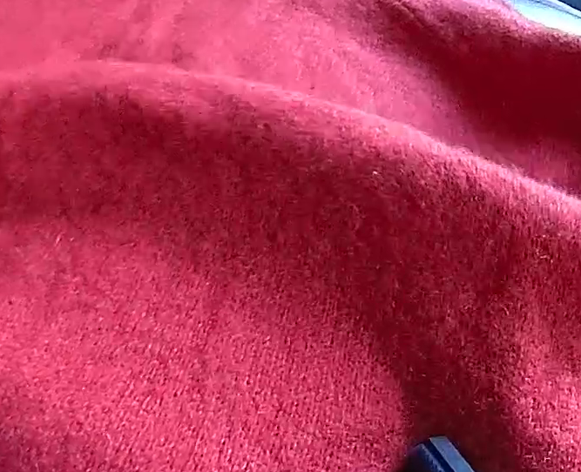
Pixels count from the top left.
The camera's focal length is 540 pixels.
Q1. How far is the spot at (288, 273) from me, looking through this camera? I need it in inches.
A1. The spot at (288, 273) sits 5.7 inches from the camera.

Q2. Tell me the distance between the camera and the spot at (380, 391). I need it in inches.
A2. The spot at (380, 391) lies at roughly 5.1 inches from the camera.

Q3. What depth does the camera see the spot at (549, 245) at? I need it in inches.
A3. The distance between the camera and the spot at (549, 245) comes out to 5.1 inches.

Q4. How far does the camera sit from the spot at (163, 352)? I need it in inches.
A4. By my estimate, the spot at (163, 352) is 5.0 inches from the camera.

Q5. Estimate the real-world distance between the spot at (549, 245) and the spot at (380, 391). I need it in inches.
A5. Going straight from the spot at (549, 245) to the spot at (380, 391) covers 2.3 inches.

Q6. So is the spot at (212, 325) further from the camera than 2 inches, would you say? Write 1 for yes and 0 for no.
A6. 1

